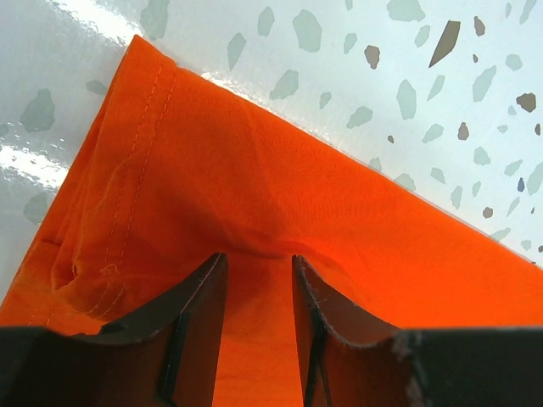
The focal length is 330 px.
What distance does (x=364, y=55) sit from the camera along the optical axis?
6.30 inches

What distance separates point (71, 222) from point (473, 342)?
5.67 inches

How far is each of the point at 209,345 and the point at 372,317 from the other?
0.053 metres

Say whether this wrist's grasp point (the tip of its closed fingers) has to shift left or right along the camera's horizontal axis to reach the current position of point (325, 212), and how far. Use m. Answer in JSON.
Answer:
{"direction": "right", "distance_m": 0.033}

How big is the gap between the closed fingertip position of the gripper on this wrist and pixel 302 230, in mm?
33

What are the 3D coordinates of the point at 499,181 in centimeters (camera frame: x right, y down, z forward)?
(14.9, -1.6, 21.9)

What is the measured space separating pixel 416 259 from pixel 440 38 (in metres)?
0.127

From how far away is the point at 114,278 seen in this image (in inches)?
5.39

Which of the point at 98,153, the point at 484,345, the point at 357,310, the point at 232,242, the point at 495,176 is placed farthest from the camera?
the point at 495,176

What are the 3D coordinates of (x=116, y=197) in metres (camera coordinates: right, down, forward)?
(-0.065, -0.003, 0.134)

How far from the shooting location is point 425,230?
0.203 m

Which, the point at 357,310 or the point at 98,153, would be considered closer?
the point at 357,310

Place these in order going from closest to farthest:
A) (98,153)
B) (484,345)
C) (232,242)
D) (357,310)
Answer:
(484,345) → (357,310) → (98,153) → (232,242)

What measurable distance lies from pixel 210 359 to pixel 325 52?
13.7 cm

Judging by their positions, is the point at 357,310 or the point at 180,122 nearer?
the point at 357,310

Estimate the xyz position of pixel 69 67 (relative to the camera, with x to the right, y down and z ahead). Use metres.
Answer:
(-0.078, -0.052, 0.122)

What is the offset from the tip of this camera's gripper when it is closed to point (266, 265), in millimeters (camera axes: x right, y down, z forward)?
(3, 6, 23)

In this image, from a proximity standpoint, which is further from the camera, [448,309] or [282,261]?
[448,309]

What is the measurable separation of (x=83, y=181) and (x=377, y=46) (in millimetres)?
147

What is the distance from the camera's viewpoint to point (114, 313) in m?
0.130

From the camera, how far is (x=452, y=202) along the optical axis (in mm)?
210

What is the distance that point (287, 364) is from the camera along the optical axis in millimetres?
197

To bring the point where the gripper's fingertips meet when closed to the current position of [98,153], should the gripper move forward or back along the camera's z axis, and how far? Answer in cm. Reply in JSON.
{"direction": "back", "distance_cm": 2.3}

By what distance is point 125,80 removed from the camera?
0.398ft

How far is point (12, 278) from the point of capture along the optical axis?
0.137 m

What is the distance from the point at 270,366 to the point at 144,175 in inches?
5.19

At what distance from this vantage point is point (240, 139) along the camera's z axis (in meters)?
0.144
